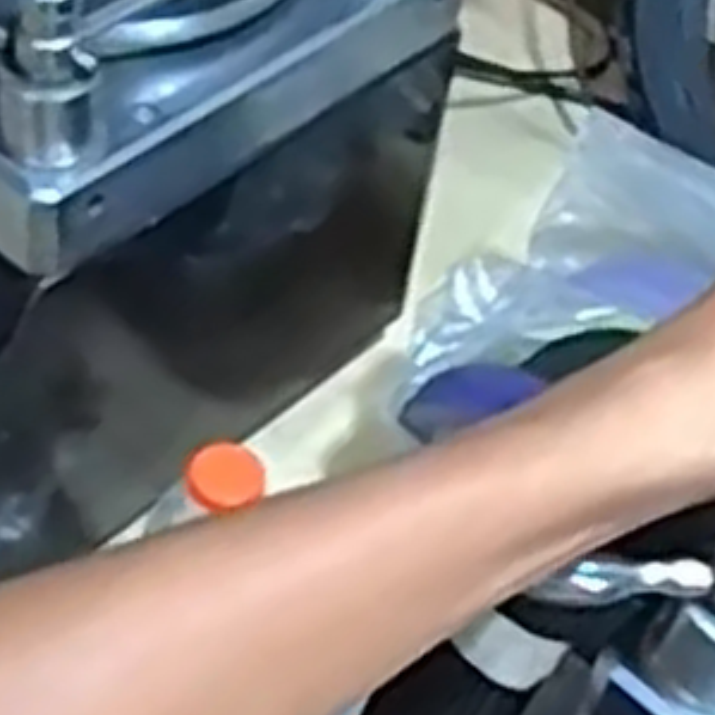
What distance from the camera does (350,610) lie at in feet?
1.20

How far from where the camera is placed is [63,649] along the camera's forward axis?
1.113 feet

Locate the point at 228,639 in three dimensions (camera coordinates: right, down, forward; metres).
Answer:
(-0.026, 0.056, 0.351)

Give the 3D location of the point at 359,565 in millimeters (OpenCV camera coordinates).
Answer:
(0, 43, 366)

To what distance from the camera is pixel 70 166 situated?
1.799 ft

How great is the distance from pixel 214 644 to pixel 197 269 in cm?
42.8

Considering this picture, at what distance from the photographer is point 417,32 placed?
0.66 metres

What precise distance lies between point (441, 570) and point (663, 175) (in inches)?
15.22

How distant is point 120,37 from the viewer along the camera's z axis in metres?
0.56

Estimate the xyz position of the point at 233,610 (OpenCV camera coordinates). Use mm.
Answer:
(-25, 51, 352)

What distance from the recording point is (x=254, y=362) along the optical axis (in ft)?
2.67

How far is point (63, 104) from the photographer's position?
0.53 metres

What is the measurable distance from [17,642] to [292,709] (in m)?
0.06

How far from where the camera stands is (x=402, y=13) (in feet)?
2.12

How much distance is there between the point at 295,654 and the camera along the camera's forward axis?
14.14 inches

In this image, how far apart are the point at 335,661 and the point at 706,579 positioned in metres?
0.10
